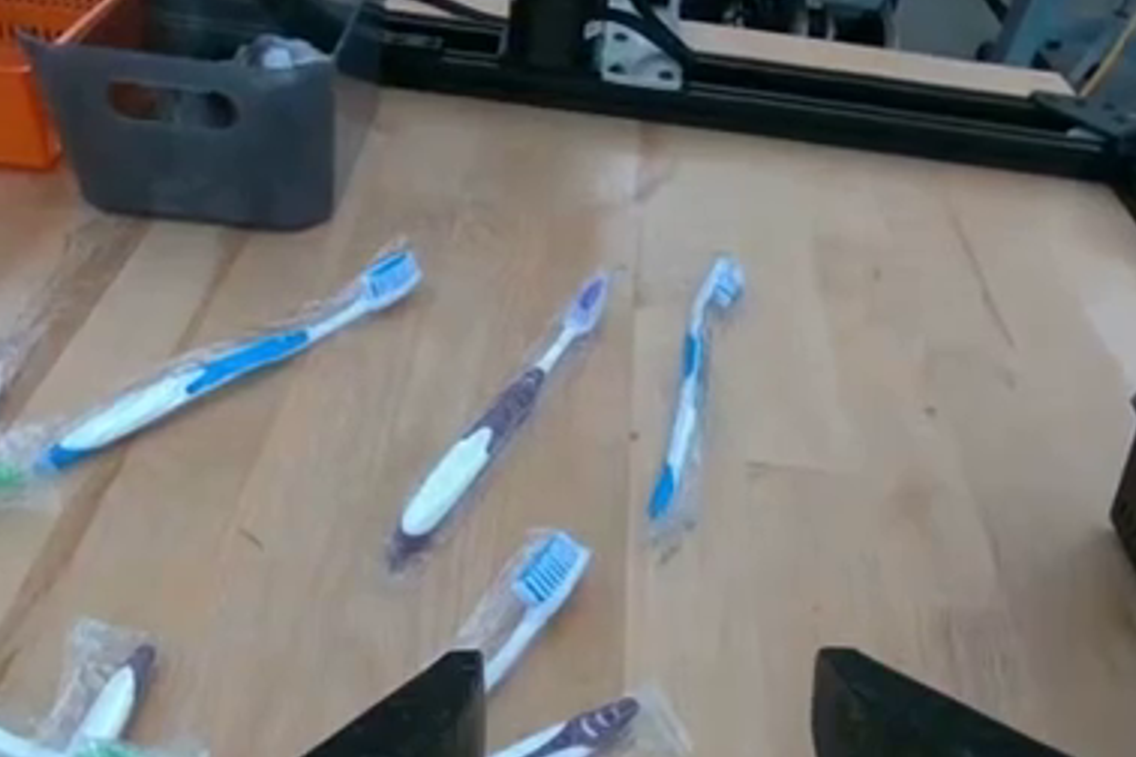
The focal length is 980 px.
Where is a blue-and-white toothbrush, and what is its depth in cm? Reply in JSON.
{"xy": [383, 286], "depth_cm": 43.3}
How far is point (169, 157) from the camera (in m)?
0.44
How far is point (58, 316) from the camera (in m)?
0.41
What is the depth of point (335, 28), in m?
0.58
